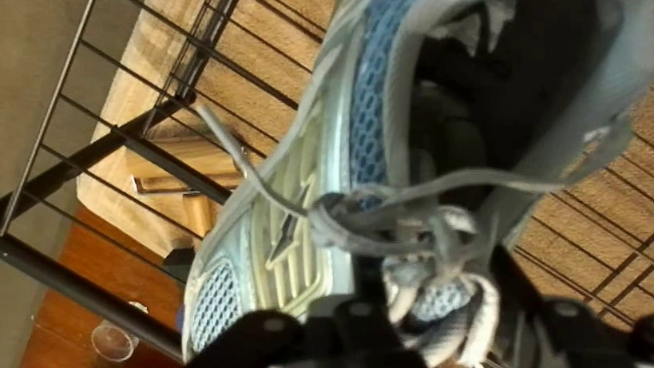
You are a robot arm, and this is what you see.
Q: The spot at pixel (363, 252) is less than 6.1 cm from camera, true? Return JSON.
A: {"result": false}
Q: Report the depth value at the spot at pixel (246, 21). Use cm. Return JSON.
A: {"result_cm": 55.6}
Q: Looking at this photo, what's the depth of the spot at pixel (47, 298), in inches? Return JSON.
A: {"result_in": 28.6}
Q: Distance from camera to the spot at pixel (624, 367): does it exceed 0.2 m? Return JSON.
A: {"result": false}
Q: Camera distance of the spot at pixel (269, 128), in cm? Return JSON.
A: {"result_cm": 59.0}
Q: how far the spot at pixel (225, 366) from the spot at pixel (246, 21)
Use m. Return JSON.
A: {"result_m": 0.493}
